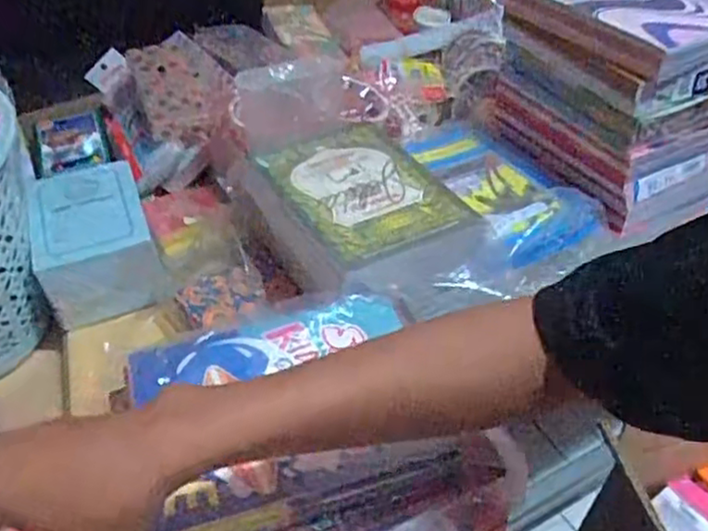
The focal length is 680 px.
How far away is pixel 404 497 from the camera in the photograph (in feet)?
1.484

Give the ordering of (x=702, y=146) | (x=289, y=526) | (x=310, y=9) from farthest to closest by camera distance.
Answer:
(x=310, y=9) > (x=702, y=146) > (x=289, y=526)

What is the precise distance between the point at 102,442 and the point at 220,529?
0.135m

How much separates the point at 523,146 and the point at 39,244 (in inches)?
20.47

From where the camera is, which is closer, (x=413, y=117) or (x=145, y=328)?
(x=145, y=328)

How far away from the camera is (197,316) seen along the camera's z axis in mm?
653

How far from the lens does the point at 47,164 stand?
2.833ft

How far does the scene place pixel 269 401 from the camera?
36.1 cm

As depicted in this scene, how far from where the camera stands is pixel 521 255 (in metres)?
0.670

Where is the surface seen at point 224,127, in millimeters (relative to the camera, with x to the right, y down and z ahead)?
(-146, -156, 780)

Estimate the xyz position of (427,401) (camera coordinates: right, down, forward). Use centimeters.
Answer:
(4.1, 7.6, 37.5)

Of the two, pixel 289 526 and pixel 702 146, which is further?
pixel 702 146

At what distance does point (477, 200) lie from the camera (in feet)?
2.406

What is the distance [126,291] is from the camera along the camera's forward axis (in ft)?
2.242

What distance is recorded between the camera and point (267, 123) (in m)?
0.771

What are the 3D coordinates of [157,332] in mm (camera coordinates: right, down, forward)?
(-193, 66, 677)

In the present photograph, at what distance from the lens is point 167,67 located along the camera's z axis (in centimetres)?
88.1

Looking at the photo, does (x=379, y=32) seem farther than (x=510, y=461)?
Yes

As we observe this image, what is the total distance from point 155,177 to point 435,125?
1.126 ft

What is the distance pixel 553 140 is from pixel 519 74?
8.4cm

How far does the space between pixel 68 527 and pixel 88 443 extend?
3.9 centimetres

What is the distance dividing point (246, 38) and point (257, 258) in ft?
1.204

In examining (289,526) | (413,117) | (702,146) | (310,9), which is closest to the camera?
(289,526)
